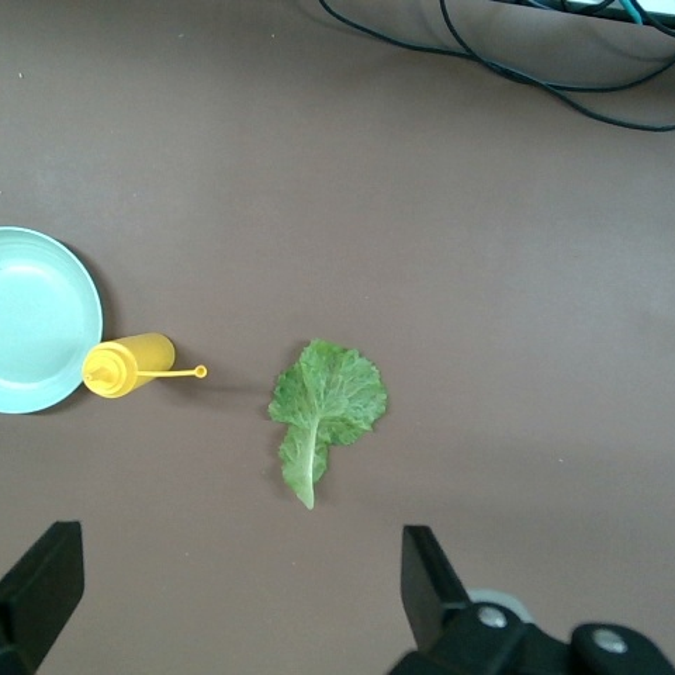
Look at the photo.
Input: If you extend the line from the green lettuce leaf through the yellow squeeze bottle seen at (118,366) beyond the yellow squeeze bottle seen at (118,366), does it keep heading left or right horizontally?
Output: Left
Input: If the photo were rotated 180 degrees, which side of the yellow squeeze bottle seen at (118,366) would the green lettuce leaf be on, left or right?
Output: Left
